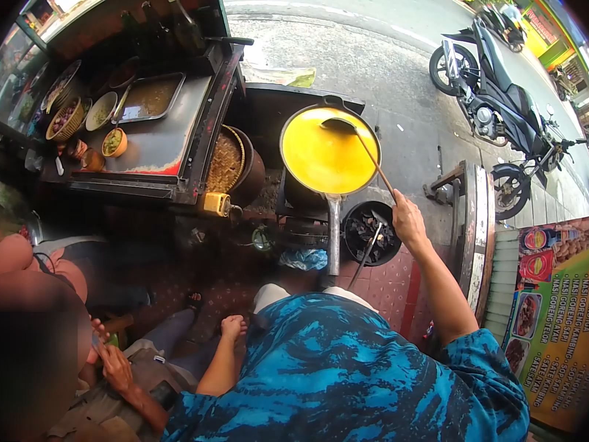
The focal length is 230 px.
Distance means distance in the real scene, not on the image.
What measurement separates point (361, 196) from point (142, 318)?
168.2 cm

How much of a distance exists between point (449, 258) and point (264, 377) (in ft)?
5.26

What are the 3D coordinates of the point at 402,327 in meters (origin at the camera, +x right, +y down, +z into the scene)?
(0.718, 0.701, 1.258)

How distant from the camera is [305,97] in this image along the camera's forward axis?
0.81 metres

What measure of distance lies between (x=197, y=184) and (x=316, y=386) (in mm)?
481

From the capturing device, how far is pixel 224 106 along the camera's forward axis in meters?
0.65

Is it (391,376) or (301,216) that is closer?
(391,376)

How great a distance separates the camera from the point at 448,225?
4.558 feet

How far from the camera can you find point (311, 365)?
226 millimetres

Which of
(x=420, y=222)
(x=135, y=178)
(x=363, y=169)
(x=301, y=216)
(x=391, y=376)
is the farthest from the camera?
(x=301, y=216)

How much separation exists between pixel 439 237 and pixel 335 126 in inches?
47.99

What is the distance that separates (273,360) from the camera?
24.1 centimetres

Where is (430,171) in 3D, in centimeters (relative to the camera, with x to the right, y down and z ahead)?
(105.2, -38.4, 149.2)

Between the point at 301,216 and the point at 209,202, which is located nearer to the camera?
the point at 209,202

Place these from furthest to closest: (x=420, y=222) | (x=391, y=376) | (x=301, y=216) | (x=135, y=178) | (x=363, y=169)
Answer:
(x=301, y=216) > (x=363, y=169) > (x=135, y=178) > (x=420, y=222) > (x=391, y=376)

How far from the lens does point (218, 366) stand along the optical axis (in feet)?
1.37

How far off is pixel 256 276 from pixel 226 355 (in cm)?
78.3

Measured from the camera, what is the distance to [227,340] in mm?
536

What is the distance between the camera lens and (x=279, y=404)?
0.17 metres

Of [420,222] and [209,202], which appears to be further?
[209,202]

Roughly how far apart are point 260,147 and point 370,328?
3.726ft

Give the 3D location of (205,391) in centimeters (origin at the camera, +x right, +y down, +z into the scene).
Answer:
(-17.9, 33.8, 33.0)

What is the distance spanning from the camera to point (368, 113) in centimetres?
154.7
